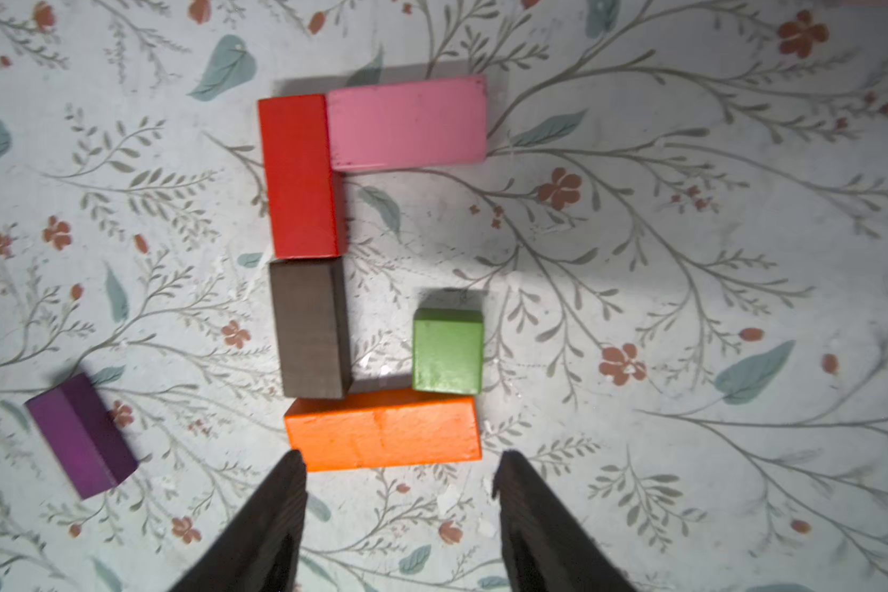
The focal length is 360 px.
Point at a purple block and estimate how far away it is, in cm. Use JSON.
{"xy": [80, 433], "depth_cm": 19.0}
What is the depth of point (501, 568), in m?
0.186
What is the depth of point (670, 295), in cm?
15.0
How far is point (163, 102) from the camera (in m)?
0.165
